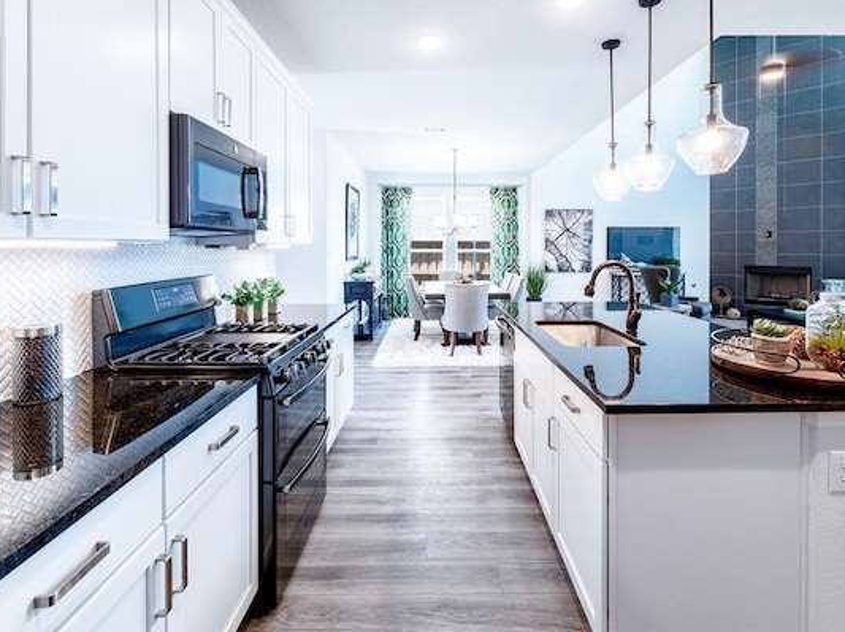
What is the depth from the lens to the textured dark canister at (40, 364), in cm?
147.2
